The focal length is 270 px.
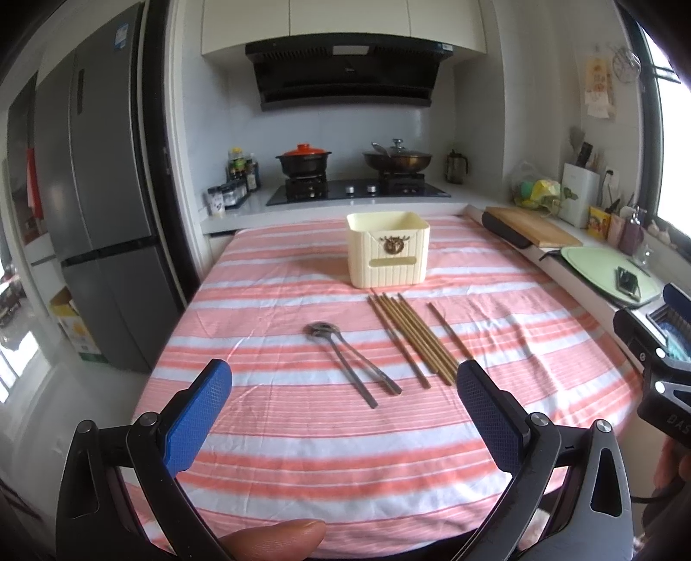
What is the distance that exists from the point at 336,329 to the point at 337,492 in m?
0.27

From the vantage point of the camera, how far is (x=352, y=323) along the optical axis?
0.46 meters

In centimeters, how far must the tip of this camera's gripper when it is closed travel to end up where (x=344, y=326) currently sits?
32.4

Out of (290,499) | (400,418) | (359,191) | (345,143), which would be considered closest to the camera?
(290,499)

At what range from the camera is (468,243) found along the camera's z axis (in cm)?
72.0

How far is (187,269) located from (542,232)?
3.998ft

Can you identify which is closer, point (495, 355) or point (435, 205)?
point (495, 355)

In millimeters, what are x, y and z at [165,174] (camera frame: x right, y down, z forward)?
(-605, -378, 703)

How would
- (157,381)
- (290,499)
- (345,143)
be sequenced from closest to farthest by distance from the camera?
(290,499) < (157,381) < (345,143)

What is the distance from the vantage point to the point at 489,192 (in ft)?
3.54

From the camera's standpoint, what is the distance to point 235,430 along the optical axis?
0.28m

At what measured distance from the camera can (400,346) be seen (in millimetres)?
400

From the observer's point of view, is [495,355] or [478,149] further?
[478,149]

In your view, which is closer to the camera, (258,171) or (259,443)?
(259,443)

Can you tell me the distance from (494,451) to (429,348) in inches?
13.29

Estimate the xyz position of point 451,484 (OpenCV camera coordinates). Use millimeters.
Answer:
(114, 209, 206)

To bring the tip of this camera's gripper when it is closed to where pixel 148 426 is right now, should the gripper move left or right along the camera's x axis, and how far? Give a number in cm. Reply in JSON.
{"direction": "left", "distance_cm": 6.2}

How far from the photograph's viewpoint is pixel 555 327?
0.39 m

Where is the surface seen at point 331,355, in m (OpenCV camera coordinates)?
(-0.018, 0.105, 0.395)

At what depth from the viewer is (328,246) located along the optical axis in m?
0.73

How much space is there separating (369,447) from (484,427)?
226 millimetres

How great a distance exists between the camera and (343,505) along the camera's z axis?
0.20 meters

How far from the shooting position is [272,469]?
23.7cm

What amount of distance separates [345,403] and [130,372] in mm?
1639

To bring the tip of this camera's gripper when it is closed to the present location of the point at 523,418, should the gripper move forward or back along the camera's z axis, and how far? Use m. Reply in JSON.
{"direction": "back", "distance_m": 0.066}

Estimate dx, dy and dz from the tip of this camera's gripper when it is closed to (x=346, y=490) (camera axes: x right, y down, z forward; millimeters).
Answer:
(3, 175, 86)

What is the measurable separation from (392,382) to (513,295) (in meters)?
0.35
